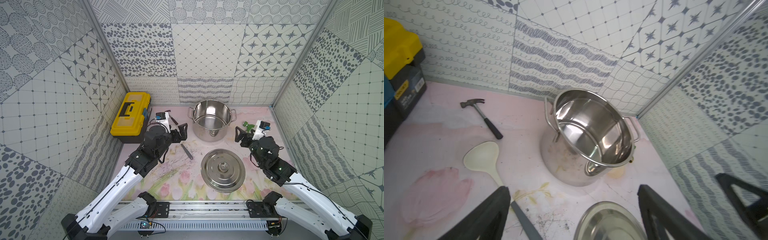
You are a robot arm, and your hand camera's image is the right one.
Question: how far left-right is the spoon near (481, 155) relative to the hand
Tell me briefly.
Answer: Estimate: 250 mm left.

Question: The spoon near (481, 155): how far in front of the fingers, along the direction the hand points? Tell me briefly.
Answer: Estimated 220 mm.

